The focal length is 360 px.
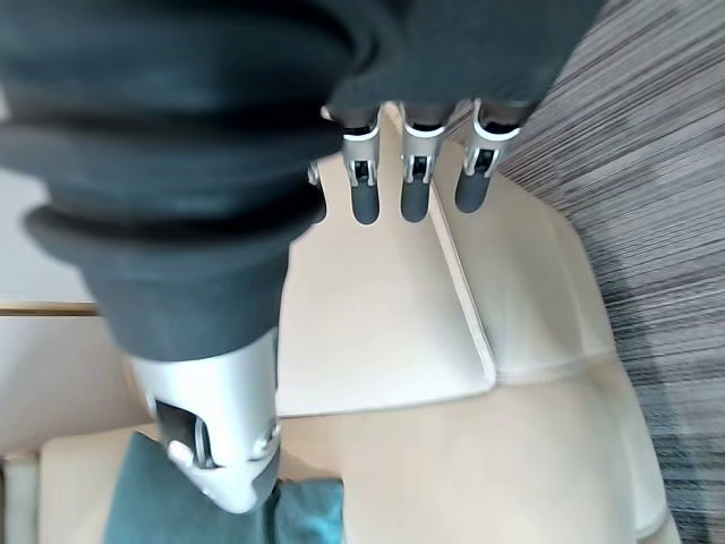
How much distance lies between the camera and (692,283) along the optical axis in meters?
0.50

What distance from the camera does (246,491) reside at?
0.295 feet

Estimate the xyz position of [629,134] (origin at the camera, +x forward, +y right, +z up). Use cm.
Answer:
(54.8, 43.4, 24.1)

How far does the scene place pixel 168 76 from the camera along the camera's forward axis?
4.0cm

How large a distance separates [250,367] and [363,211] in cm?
11.4

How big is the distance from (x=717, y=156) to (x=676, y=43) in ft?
0.59

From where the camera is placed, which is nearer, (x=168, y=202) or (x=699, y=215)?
(x=168, y=202)

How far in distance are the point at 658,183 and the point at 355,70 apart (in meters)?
0.66

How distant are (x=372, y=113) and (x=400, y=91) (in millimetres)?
45

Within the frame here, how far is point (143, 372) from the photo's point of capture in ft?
0.22

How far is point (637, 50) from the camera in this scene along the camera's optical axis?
54.1cm

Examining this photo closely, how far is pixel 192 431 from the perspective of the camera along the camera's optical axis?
2.94 inches

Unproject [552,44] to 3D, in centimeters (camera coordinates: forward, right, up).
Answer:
(6.1, 3.5, 4.2)

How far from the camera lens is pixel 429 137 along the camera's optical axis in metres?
0.13

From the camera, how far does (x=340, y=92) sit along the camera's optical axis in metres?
0.07

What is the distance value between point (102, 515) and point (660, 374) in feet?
2.94

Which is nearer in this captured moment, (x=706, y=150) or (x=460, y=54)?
(x=460, y=54)

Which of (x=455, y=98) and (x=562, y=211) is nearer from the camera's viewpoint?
(x=455, y=98)

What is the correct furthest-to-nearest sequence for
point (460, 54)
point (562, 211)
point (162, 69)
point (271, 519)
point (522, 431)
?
1. point (562, 211)
2. point (271, 519)
3. point (522, 431)
4. point (460, 54)
5. point (162, 69)

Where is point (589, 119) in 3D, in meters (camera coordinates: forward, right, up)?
(0.584, 0.397, 0.280)

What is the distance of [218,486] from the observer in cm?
8.7

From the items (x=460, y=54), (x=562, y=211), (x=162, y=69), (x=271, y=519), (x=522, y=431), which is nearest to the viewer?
(x=162, y=69)

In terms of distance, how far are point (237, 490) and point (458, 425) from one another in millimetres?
280
